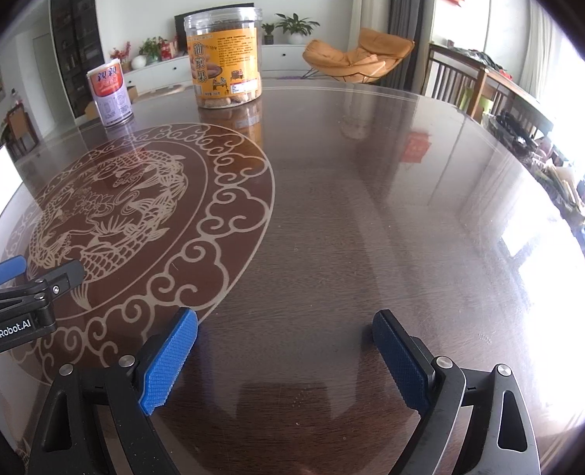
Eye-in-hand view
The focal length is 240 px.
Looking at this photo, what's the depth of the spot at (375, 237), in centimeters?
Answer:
15.8
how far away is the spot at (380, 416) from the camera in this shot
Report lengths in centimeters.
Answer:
8.7
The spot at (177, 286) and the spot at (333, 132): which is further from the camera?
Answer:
spot at (333, 132)
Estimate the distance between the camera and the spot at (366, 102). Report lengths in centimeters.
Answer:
34.2
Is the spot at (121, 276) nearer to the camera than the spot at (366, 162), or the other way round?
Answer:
spot at (121, 276)
